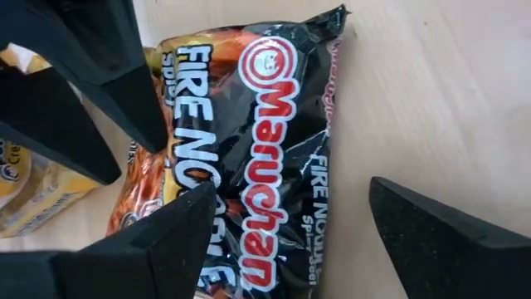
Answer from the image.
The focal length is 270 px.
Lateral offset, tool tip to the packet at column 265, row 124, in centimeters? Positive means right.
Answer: -1.0
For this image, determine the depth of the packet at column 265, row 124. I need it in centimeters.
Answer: 9.9
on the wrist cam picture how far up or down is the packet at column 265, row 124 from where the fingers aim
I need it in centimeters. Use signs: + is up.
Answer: +2.9
